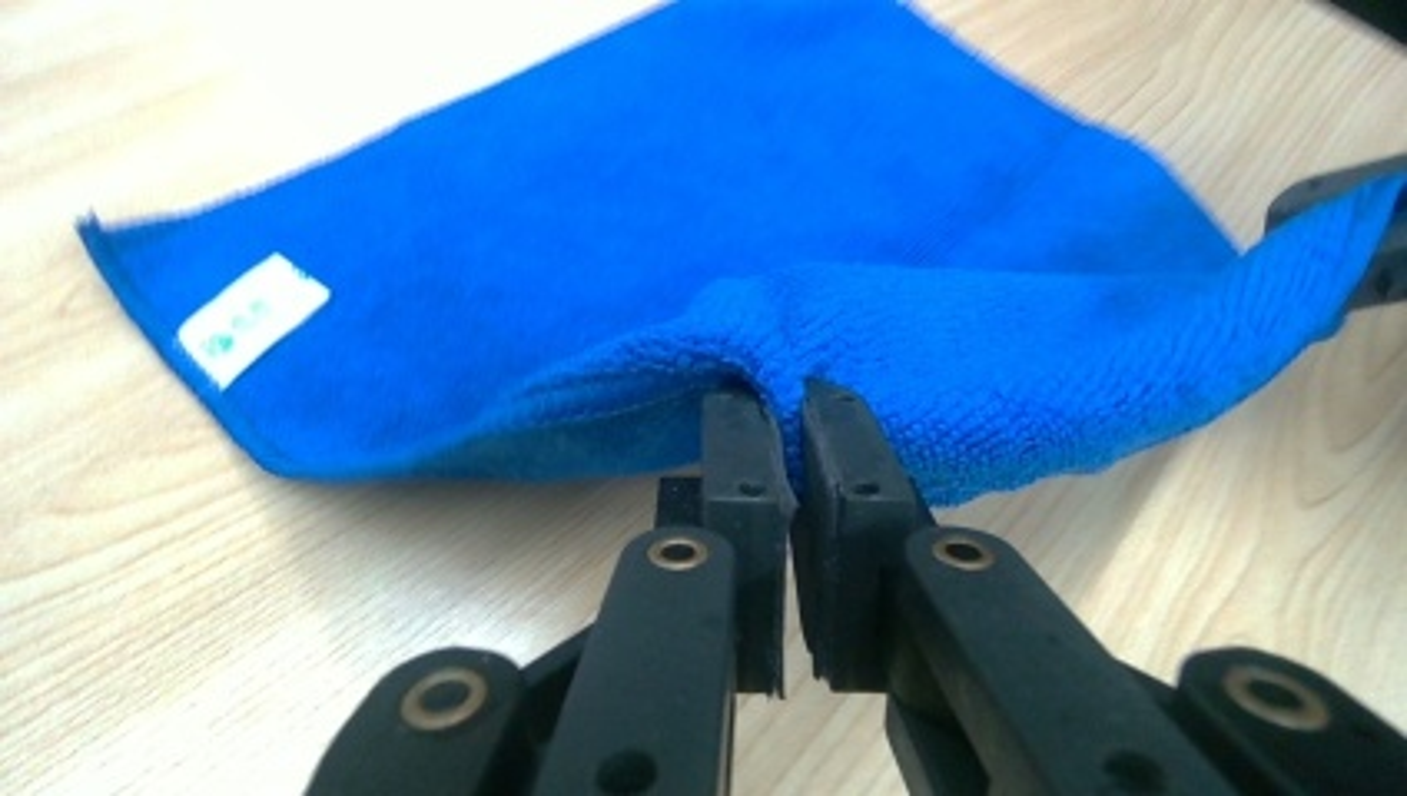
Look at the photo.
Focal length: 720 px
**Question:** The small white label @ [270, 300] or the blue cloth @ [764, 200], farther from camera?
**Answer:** the blue cloth

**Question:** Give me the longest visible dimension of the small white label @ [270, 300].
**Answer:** 1.4 inches

